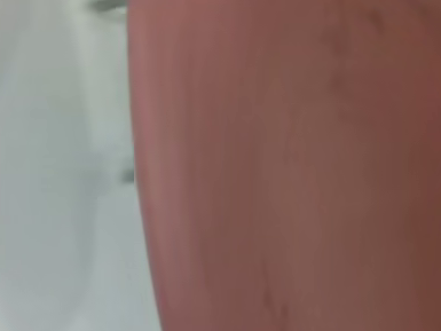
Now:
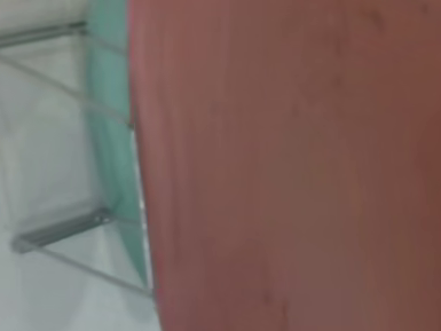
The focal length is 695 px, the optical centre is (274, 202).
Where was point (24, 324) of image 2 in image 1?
[135, 246]
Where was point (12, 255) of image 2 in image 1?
[122, 188]
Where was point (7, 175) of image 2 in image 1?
[115, 120]
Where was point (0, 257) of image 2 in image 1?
[113, 188]
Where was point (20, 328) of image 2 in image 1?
[131, 249]
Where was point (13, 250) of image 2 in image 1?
[122, 183]
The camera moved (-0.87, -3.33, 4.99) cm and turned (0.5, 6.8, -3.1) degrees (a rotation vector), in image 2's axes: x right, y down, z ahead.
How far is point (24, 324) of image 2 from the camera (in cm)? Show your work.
In image 1: (135, 246)
Lens distortion: small
Without the rotation = (135, 246) rotated by (-0.5, -6.8, 3.1) degrees = (44, 243)
Parallax in y = 243 − 324 = -81 px
Pixels from centre = 243 − 202 = 41 px
Depth = (focal length × move down − pixels from centre × move ahead) ÷ parallax = (695 × (-3.33) − 41 × 4.99) ÷ (-81) = (-2314.35 − 204.59) ÷ (-81) = -2518.94 ÷ (-81) = 31.1 cm
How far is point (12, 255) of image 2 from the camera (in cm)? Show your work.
In image 1: (122, 188)
Lens distortion: small
Without the rotation = (122, 188) rotated by (-0.5, -6.8, 3.1) degrees = (34, 183)
Parallax in y = 183 − 255 = -72 px
Pixels from centre = 183 − 202 = -19 px
Depth = (focal length × move down − pixels from centre × move ahead) ÷ parallax = (695 × (-3.33) − (-19) × 4.99) ÷ (-72) = (-2314.35 − (-94.81)) ÷ (-72) = -2219.54 ÷ (-72) = 30.8 cm
